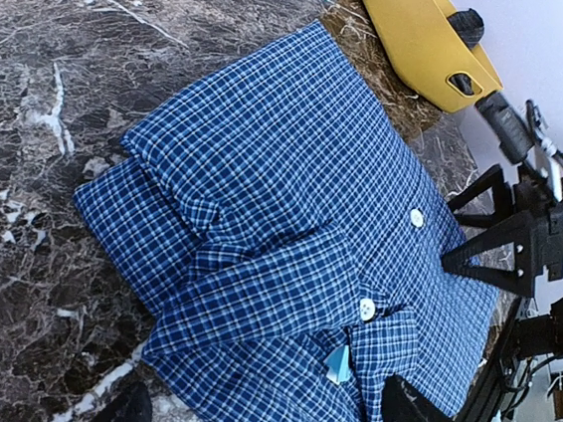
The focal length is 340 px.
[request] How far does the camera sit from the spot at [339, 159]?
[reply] 7.7 inches
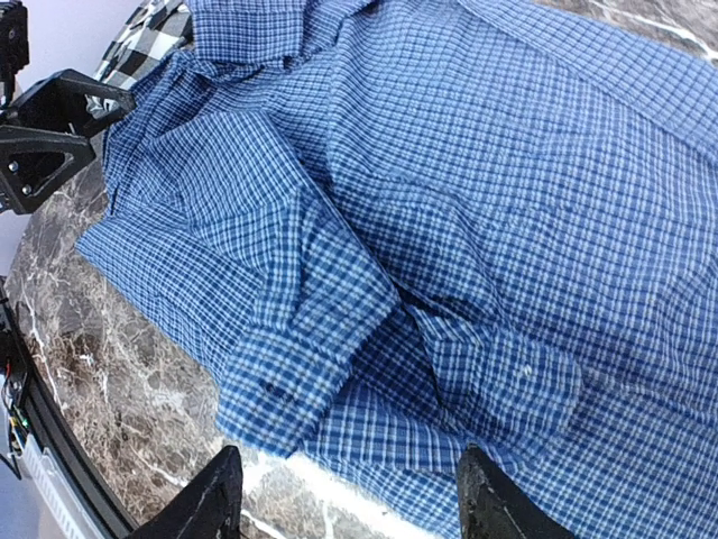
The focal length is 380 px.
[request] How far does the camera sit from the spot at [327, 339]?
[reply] 6.4 inches
